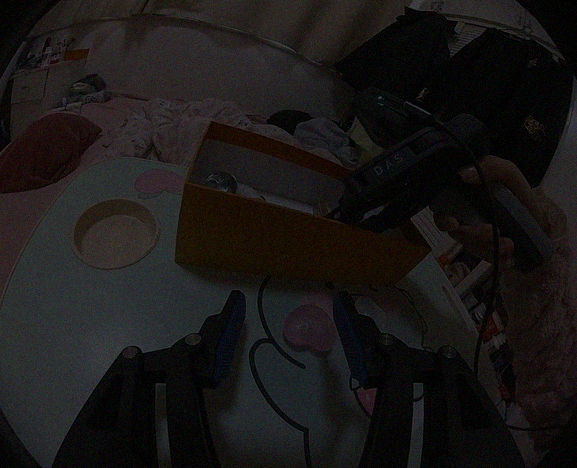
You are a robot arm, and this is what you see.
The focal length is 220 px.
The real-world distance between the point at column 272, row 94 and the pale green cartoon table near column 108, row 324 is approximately 1.467 m.
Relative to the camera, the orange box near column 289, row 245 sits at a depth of 0.160 m.
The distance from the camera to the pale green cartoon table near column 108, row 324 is 0.091 m.
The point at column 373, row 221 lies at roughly 0.214 m from the camera.
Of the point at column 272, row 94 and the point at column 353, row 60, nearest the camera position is the point at column 353, row 60.
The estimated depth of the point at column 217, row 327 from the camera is 0.085 m.
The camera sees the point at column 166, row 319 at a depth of 0.115 m.
